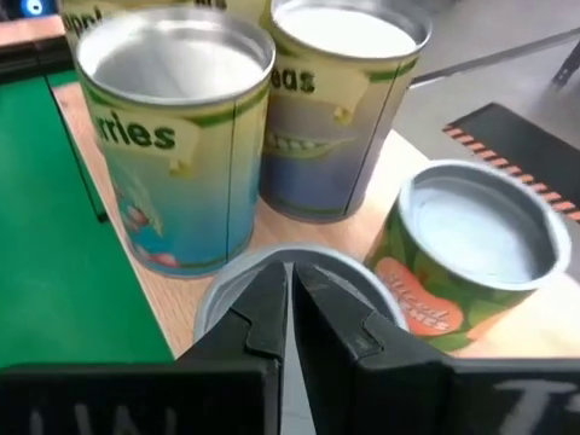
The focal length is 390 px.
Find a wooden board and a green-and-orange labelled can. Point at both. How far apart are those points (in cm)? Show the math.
Wooden board: at (560, 325), depth ~ 19.0 cm
Green-and-orange labelled can: at (471, 248), depth ~ 14.9 cm
Offset across the image ~ 7.7 cm
Depth offset = 19.0 - 14.9 = 4.1 cm
Total distance = sqrt(offset across the image**2 + depth offset**2) = sqrt(7.7**2 + 4.1**2) = 8.7 cm
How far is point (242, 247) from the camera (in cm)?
20.4
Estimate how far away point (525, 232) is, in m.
0.156
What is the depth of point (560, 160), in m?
1.854
